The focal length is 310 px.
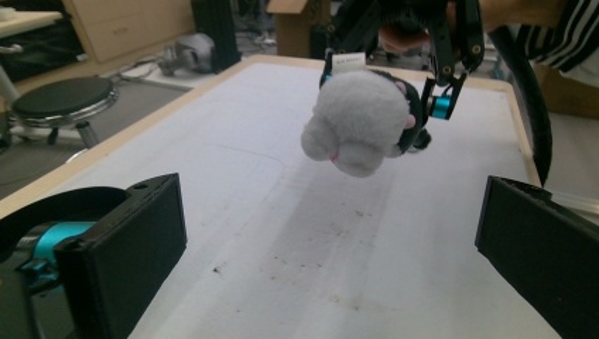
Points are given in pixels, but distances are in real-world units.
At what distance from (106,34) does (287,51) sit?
1470 millimetres

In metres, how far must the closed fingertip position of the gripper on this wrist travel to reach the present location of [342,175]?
0.249

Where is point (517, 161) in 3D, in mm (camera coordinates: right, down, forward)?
(268, -9, 373)

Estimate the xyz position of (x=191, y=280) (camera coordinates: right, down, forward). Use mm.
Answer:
(-90, 93, 255)

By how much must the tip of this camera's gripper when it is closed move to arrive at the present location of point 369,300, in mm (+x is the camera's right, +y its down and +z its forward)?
(45, 94, 124)

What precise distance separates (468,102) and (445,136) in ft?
0.433

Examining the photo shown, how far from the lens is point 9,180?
142.5 centimetres

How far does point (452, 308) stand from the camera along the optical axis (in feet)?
0.756

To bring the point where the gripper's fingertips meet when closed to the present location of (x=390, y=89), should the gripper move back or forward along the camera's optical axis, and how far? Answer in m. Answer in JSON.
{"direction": "forward", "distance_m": 0.039}

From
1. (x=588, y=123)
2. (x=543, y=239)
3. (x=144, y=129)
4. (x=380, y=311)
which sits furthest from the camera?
(x=588, y=123)

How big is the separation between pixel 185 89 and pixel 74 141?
31.40 inches

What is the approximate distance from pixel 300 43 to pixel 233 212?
218.4 centimetres

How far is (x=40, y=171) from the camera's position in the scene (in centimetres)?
147.1

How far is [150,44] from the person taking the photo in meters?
2.804

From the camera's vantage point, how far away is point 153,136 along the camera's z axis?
1.460 ft

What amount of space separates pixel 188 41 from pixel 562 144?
2424mm

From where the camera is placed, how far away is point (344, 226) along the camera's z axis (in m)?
0.298

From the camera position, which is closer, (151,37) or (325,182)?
(325,182)

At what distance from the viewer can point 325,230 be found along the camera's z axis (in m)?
0.294

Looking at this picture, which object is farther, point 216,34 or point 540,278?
point 216,34

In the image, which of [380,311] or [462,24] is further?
[380,311]

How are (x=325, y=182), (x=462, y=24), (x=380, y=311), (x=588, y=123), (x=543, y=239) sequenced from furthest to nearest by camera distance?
(x=588, y=123)
(x=325, y=182)
(x=380, y=311)
(x=462, y=24)
(x=543, y=239)

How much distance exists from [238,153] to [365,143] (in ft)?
0.899

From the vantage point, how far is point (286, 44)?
2327 mm

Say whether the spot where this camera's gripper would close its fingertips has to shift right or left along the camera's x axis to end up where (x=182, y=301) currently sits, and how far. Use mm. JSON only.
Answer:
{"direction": "left", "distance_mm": 102}

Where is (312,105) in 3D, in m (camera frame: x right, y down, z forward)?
(0.022, -0.106, 0.510)

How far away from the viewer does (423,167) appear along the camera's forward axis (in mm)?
368
